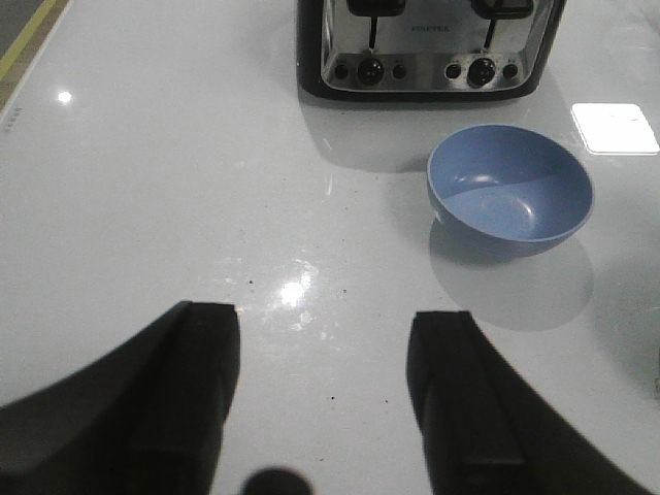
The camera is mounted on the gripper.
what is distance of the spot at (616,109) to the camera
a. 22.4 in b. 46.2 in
a. 22.4 in
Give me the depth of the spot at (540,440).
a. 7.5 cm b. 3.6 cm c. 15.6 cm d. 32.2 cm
a. 7.5 cm
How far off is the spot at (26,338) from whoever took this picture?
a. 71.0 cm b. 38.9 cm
b. 38.9 cm
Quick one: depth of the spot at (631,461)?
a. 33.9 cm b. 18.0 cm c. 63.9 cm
a. 33.9 cm
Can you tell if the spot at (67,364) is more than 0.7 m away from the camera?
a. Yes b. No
b. No
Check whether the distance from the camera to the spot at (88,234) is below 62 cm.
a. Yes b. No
a. Yes
